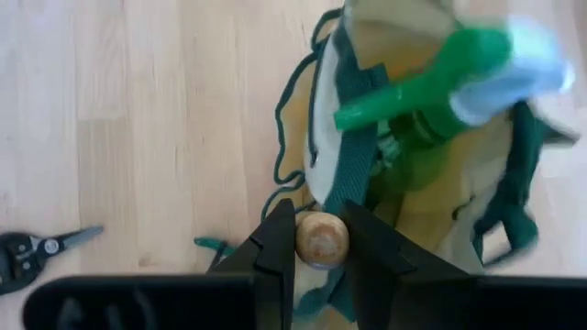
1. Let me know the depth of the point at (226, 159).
It's roughly 25.9 cm from the lens.
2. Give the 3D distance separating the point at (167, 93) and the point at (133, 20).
My estimate is 7.5 cm.
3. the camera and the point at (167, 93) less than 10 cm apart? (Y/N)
N
